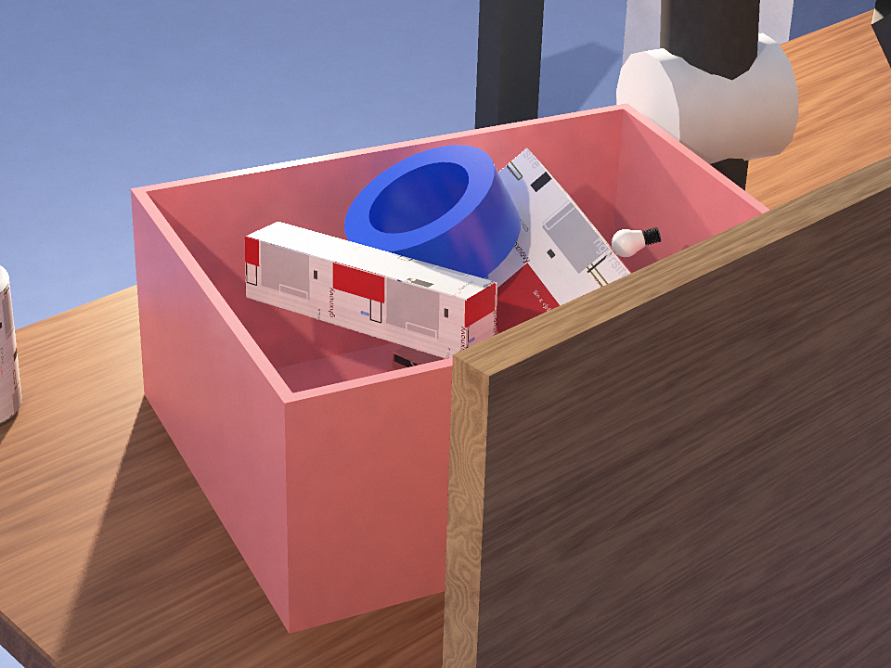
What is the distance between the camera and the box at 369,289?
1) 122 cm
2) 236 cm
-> 1) 122 cm
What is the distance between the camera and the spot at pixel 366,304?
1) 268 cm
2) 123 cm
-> 2) 123 cm
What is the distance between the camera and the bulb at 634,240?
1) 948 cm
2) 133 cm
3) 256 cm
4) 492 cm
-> 2) 133 cm
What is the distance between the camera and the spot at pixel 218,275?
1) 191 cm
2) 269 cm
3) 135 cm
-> 3) 135 cm
